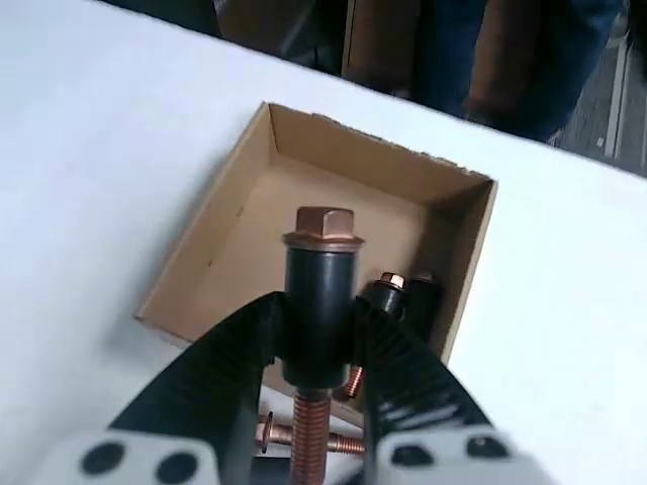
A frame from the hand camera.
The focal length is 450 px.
the surface at (x=548, y=60) distance from lens: 1048 mm
the open cardboard box @ (x=238, y=237) z-depth: 312 mm
viewer distance to the surface at (x=458, y=175): 292 mm
distance camera to the surface at (x=45, y=97): 363 mm
3D dist the surface at (x=175, y=42) to the open cardboard box @ (x=238, y=237): 203 mm
less depth (the surface at (x=182, y=47) vs the surface at (x=139, y=248)): the surface at (x=139, y=248)
the surface at (x=175, y=42) camera depth: 396 mm
the surface at (x=118, y=62) z distance from camera: 384 mm
